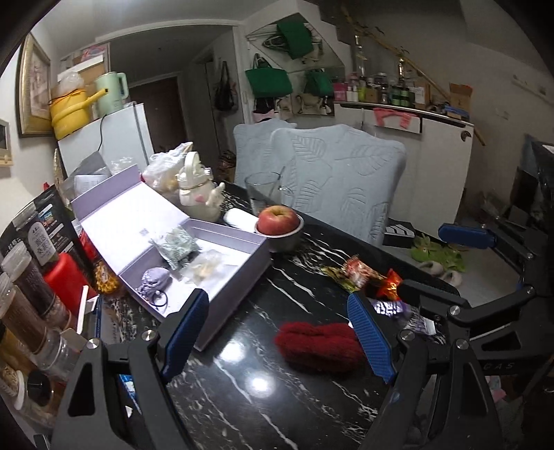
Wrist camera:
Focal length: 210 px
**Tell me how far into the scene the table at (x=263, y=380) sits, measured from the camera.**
22.4 centimetres

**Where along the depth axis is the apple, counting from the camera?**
38.7 centimetres

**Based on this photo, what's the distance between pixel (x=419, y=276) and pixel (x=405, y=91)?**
148.0 centimetres

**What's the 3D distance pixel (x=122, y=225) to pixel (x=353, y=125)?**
171.4 centimetres

